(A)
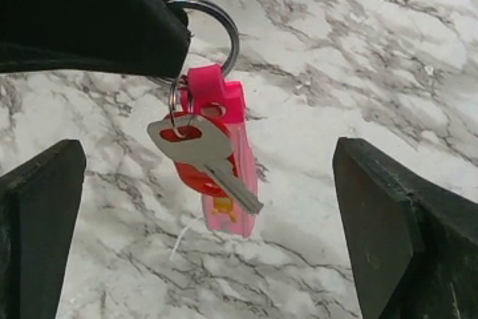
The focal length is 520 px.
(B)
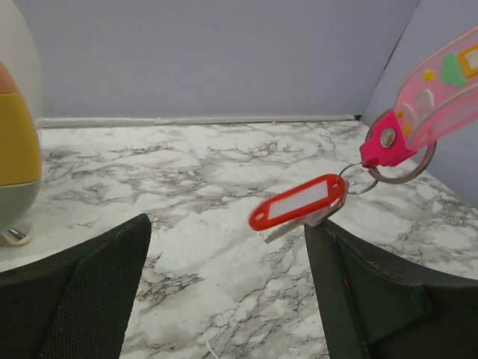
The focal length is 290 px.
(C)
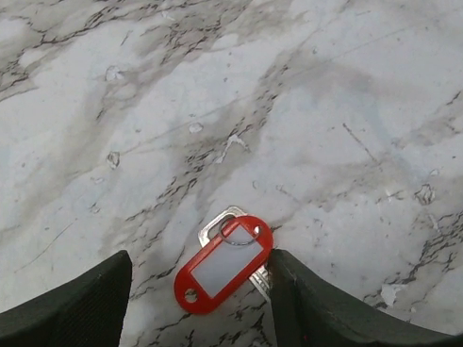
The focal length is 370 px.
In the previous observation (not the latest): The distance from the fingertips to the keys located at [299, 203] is 0.041 m.
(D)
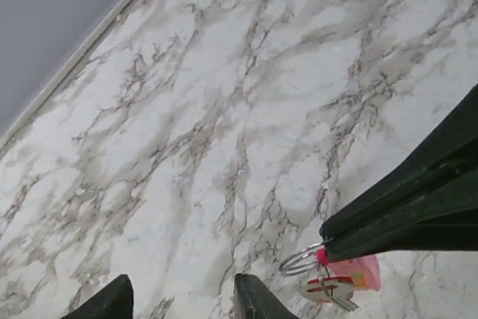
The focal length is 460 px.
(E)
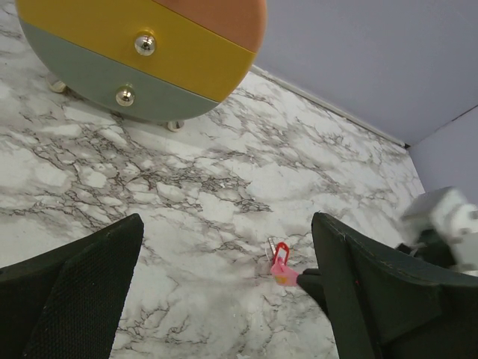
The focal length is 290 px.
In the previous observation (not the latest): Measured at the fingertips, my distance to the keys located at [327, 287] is 0.092 m.
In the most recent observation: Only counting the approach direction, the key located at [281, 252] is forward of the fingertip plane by 0.119 m.
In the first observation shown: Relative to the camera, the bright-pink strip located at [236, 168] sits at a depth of 0.164 m.
